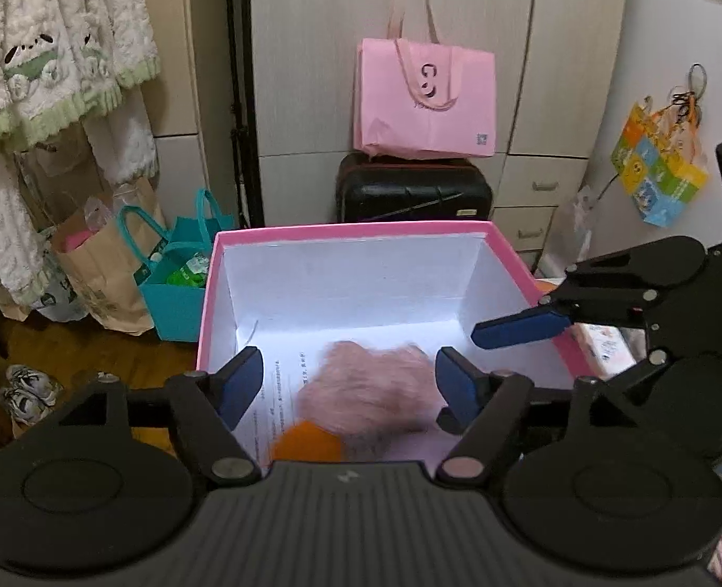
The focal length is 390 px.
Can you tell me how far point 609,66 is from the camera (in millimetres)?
858

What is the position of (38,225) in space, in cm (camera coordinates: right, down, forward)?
(-99.7, -18.7, 89.7)

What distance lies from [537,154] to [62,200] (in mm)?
1465

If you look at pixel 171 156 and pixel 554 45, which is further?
pixel 171 156

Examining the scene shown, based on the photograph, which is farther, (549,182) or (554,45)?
(549,182)

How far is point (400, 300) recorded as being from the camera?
0.325m

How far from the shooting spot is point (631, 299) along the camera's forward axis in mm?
153

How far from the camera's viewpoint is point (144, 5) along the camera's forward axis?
0.603 meters

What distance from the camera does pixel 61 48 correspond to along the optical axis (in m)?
0.443

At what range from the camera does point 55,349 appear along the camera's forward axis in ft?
3.261

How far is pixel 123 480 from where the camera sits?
0.050 metres

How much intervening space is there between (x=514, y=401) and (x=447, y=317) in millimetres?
264

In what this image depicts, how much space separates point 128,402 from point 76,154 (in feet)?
3.801

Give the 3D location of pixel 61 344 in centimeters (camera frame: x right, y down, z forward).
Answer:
(-97.9, 19.1, 101.3)

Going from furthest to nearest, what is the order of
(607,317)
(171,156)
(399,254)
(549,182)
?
(549,182) → (171,156) → (399,254) → (607,317)

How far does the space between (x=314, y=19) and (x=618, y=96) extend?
36.25 inches

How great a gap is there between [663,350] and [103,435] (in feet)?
0.596

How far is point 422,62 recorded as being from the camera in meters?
0.748

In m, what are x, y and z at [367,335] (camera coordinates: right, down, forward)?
(0.005, 0.036, 0.334)

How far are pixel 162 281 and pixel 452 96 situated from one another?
797mm

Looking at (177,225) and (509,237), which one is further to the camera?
(509,237)

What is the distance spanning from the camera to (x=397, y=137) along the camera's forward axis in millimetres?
797

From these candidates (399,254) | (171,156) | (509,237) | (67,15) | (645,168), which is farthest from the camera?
(509,237)
